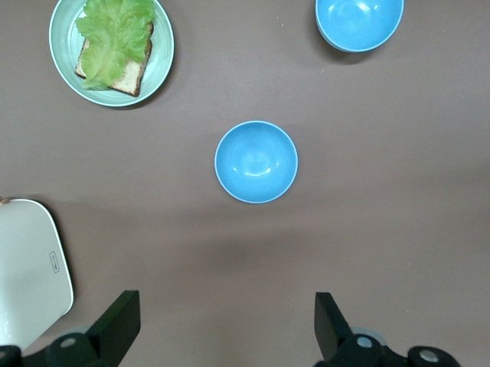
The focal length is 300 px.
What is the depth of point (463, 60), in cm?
50.2
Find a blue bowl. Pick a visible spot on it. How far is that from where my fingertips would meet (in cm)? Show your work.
Where the fingertips would meet: at (228, 298), depth ≈ 16.4 cm
Blue bowl: at (256, 158), depth ≈ 52.4 cm
Ahead = object depth - fingertip depth = 52.4 - 16.4 = 36.0 cm
Right of the fingertips ≈ 2.6 cm
Down from the fingertips ≈ -11.2 cm
Distance = sqrt(ahead^2 + right^2 + down^2) = sqrt(36.0^2 + 2.6^2 + (-11.2)^2) = 37.8 cm
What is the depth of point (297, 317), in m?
0.584
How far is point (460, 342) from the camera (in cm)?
59.9
